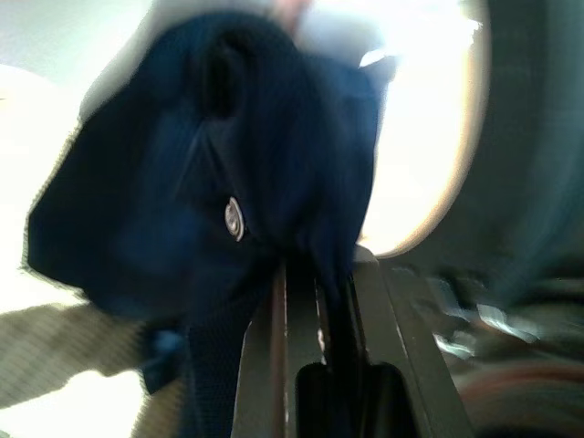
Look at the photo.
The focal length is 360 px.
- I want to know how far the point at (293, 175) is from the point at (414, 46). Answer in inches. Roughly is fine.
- 6 in
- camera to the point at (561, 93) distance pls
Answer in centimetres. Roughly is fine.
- 16 cm
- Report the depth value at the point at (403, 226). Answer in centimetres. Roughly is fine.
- 25 cm
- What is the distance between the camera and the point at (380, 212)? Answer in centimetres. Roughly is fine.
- 26 cm
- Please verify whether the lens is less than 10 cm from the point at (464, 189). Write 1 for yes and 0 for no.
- 0
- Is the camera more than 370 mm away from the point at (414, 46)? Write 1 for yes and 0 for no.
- 0
